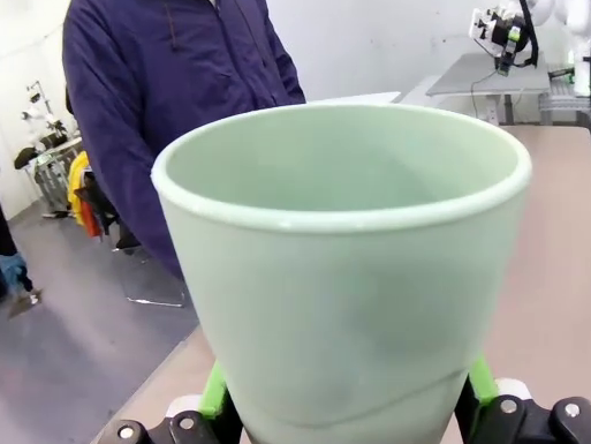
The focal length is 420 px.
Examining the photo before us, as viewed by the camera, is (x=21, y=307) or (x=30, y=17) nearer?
(x=21, y=307)

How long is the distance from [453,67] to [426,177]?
7.742 feet

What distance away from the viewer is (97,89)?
580 mm

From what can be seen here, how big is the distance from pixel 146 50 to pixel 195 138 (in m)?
0.608

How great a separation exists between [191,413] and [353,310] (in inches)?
2.41

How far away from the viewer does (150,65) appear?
62.4 cm

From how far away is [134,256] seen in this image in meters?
2.830

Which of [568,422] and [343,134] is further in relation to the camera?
[343,134]

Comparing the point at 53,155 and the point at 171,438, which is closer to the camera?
the point at 171,438

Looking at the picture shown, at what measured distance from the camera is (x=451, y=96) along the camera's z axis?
1886 mm

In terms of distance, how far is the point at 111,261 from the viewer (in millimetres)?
2857

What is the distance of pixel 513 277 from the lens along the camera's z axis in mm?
541

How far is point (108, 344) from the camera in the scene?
201.4 cm

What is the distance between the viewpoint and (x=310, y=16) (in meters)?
2.574

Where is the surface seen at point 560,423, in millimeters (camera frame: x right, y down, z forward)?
(64, 49, 79)

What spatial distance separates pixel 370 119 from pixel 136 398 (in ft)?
1.795

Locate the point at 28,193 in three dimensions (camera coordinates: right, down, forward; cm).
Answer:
(-341.0, -37.3, 456.0)
